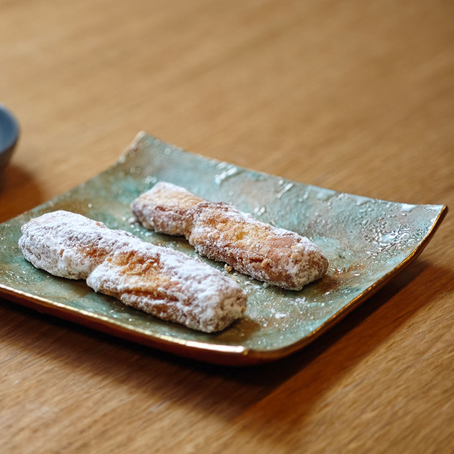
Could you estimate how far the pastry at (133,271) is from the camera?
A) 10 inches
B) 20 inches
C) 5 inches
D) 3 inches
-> B
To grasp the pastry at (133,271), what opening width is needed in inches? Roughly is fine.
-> 1 inch
